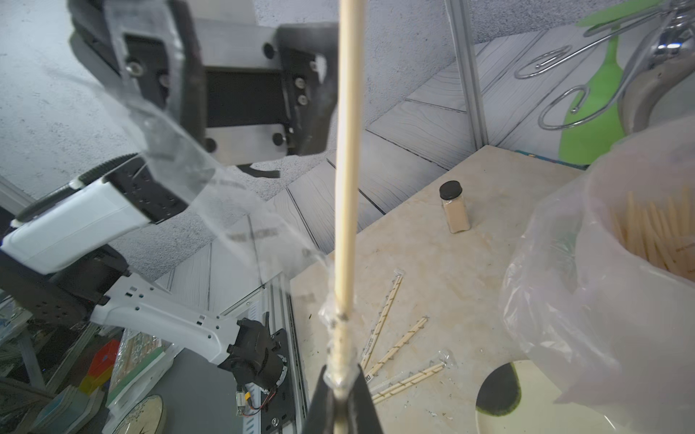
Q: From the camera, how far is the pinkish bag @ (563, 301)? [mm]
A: 182mm.
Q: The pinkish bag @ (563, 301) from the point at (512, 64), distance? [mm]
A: 566mm.
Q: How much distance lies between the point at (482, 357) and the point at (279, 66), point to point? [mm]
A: 424mm.
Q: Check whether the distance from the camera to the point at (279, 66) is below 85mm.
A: No.
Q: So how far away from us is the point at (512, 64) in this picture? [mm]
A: 535mm.
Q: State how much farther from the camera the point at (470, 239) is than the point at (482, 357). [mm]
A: 149mm.
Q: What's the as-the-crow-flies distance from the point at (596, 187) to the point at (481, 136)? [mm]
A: 589mm.
